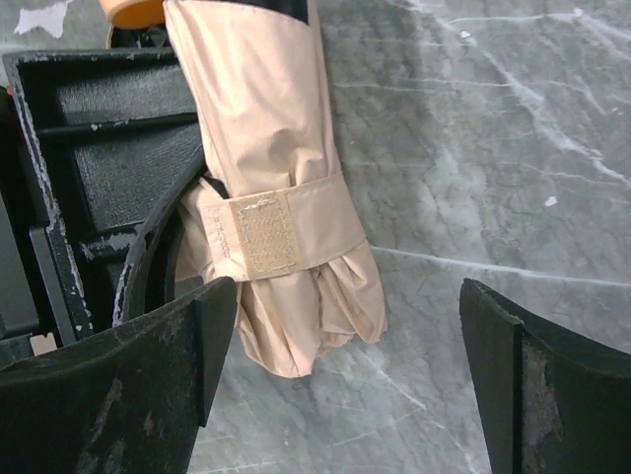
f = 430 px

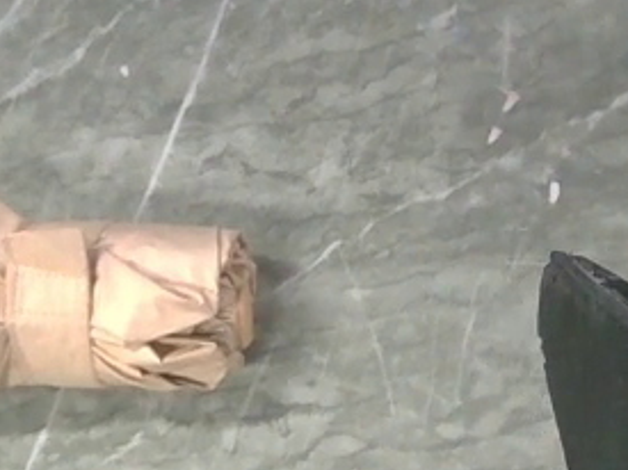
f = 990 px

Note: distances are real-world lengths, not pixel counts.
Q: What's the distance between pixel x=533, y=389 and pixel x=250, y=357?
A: 4.2 in.
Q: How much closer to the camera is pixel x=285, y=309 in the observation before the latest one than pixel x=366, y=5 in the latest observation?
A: 9.6 in.
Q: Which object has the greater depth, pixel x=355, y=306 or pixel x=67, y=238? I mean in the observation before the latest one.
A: Pixel x=355, y=306.
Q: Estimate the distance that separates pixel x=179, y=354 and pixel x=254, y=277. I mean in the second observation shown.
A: 1.9 in.
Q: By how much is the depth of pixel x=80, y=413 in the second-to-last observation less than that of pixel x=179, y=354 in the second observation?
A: 10.5 in.
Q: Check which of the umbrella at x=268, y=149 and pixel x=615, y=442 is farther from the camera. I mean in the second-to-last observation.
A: The umbrella at x=268, y=149.
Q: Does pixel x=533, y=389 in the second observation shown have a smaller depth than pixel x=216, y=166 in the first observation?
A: No.
